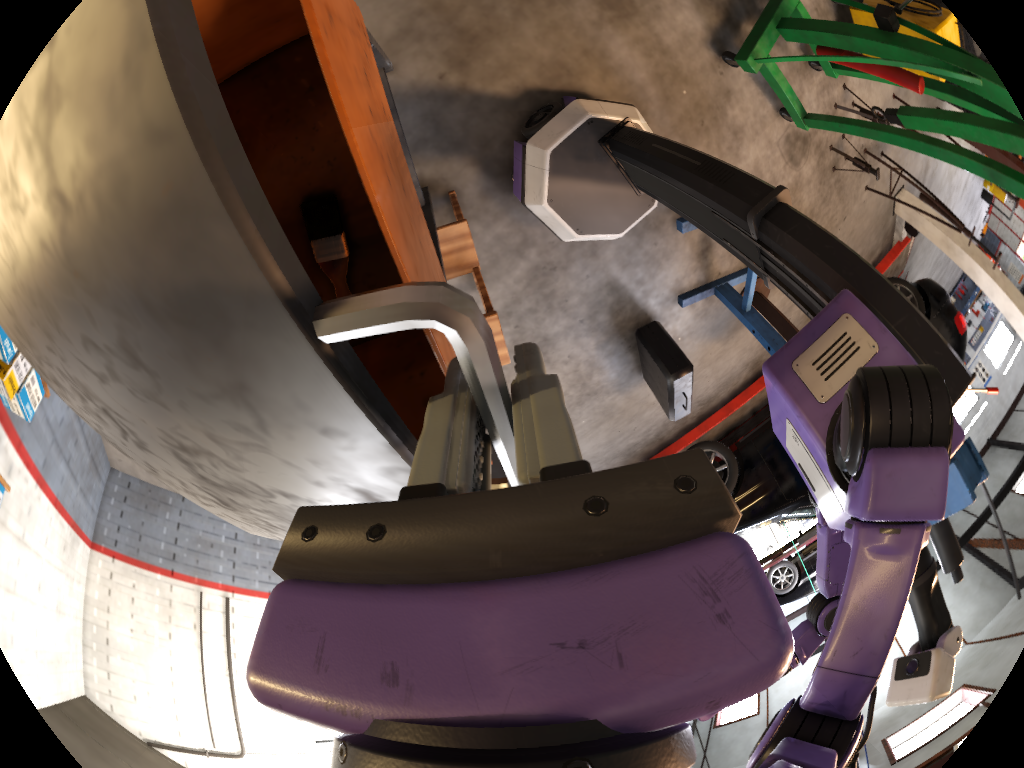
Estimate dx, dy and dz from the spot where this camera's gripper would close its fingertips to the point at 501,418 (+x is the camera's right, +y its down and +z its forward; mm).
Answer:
(2, 15, -39)

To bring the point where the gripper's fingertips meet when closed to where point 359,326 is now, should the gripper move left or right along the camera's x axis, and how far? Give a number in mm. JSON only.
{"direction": "left", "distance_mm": 33}

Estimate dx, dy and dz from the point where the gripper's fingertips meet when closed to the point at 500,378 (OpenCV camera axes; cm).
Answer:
(0.2, 0.2, -5.1)

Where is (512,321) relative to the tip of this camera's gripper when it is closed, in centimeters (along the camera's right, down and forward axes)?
(0.8, -28.4, 142.6)

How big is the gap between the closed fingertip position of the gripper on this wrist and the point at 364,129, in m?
0.17

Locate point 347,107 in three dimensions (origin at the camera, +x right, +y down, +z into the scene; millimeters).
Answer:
(-83, -139, 122)

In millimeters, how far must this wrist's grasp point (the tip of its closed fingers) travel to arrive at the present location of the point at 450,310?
76

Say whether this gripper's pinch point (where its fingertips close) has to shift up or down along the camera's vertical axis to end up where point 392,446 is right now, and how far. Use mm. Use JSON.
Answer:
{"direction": "down", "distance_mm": 27}

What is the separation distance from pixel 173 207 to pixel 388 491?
156 mm

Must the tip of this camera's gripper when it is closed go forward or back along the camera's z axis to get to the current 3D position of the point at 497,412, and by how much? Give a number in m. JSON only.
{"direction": "back", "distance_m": 0.042}

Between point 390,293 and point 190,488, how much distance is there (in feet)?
1.16

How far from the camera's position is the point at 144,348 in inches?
3.21

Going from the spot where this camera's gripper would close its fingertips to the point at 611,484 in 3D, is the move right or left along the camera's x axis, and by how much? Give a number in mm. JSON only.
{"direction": "right", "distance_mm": 24}

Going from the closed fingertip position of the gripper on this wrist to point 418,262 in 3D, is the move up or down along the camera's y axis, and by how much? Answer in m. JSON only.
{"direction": "up", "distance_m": 0.095}

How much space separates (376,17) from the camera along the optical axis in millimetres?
543

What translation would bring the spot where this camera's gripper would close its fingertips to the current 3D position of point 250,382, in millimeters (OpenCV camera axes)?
(-86, 3, -56)

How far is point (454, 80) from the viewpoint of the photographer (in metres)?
0.77

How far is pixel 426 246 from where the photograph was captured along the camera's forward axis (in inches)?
14.41

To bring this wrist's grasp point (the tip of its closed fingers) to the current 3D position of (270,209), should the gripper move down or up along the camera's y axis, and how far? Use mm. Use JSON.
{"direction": "up", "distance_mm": 39}

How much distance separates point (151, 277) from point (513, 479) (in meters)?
0.16
